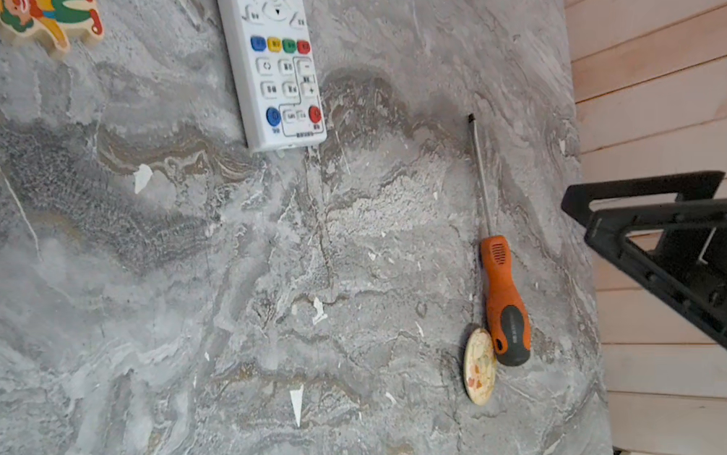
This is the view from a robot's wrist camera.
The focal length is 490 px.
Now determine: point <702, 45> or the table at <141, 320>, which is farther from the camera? point <702, 45>
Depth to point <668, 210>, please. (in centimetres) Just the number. 23.0
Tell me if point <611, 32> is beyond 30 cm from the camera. yes
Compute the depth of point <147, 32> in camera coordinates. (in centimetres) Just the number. 21.3
